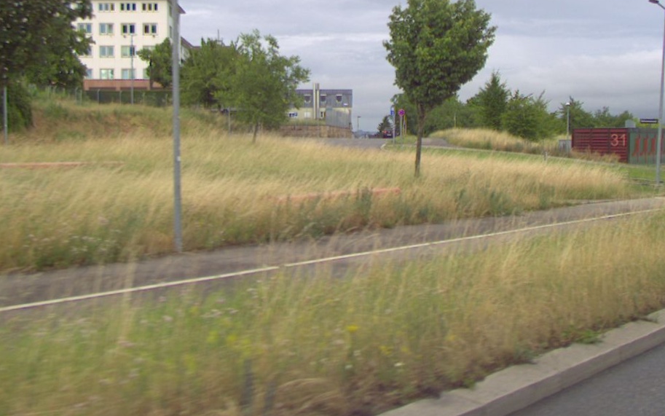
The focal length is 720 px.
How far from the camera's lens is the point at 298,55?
3887cm

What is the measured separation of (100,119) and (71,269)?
39038 millimetres

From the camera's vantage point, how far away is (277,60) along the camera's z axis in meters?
37.6

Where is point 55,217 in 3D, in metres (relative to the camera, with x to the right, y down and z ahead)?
(-4.08, 0.13, 10.53)

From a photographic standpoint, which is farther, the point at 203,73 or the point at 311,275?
the point at 203,73

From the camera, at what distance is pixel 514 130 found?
69586 millimetres

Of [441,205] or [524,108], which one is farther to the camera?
[524,108]

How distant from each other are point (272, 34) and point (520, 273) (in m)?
31.6

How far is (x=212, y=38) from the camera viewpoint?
217 ft

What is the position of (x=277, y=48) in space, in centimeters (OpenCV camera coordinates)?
(-295, -819, 3806)

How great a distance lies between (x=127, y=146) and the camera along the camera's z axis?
26.7m

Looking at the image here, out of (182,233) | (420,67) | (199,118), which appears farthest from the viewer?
(199,118)

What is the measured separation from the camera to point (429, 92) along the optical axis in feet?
70.6

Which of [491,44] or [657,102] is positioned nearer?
[491,44]

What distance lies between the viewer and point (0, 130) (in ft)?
121

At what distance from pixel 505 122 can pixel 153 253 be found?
63.1 meters

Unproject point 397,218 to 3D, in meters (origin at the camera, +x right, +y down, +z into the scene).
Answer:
(1.32, 0.21, 14.86)

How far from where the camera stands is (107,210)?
37.3 feet

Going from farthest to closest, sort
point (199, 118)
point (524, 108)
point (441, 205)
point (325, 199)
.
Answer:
point (524, 108) > point (199, 118) > point (441, 205) > point (325, 199)

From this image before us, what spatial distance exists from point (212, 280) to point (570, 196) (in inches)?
539

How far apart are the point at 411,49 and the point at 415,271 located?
13794mm

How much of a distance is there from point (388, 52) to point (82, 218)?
13863 millimetres

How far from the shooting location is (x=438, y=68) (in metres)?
20.8
